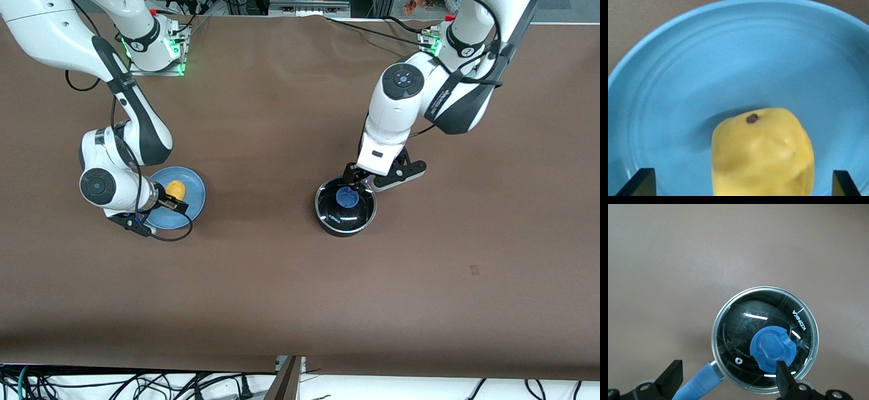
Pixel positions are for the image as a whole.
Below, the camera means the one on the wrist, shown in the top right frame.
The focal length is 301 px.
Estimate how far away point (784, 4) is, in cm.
15.3
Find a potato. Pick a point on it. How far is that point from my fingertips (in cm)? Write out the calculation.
Where the fingertips would meet: pixel (746, 176), depth ≈ 16.4 cm
Potato: pixel (763, 173), depth ≈ 15.2 cm
Forward = object depth − fingertip depth = 15.2 − 16.4 = -1.2 cm
Right of the fingertips ≈ 0.9 cm
Down from the fingertips ≈ -0.5 cm
Straight-line distance = √(forward² + right² + down²) = √((-1.2)² + 0.9² + (-0.5)²) = 1.6 cm
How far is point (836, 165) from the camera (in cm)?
20.6
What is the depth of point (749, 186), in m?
0.154
